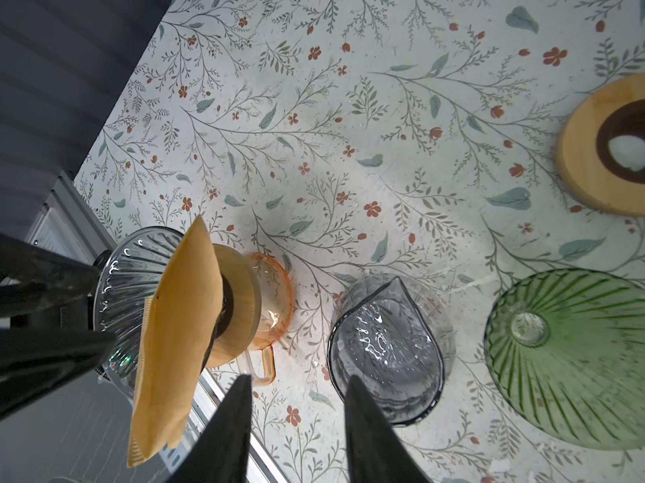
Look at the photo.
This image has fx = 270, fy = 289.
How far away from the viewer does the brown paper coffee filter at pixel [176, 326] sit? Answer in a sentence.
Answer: The brown paper coffee filter at pixel [176, 326] sits about 13.9cm away.
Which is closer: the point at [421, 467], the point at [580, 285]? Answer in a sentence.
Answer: The point at [580, 285] is nearer.
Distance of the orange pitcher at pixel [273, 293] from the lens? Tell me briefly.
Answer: 30.9cm or so.
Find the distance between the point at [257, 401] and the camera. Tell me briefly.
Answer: Looks like 31.4cm.
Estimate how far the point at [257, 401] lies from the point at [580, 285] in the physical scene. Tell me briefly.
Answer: About 30.9cm.
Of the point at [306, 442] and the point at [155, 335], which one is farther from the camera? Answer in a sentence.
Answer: The point at [306, 442] is further.
